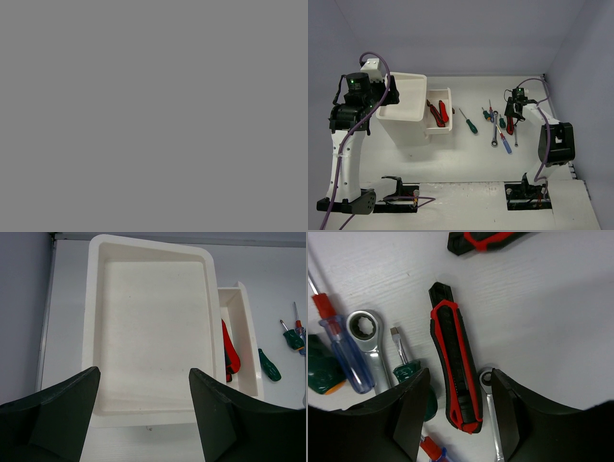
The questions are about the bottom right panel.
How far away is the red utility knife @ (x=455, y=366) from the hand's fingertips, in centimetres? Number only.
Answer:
2.7
